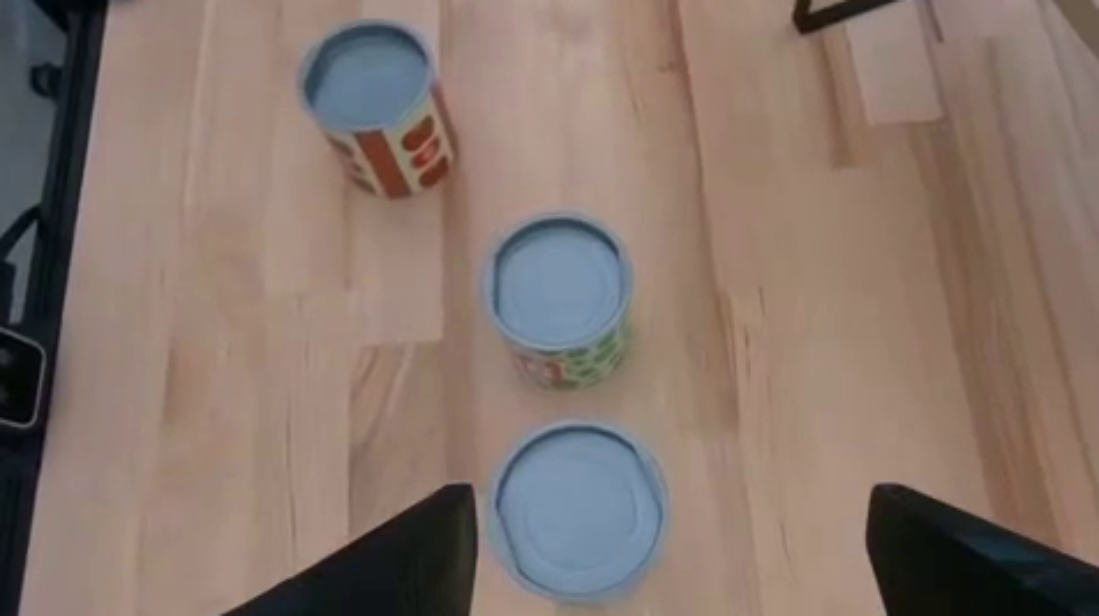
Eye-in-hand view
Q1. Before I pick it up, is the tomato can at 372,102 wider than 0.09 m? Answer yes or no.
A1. No.

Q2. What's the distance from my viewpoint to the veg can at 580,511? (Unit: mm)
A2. 268 mm.

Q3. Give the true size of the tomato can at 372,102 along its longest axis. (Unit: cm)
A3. 8.4 cm.

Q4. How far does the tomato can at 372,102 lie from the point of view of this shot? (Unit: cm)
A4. 35.4 cm.

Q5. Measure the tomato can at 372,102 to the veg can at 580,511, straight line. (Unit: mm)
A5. 223 mm.

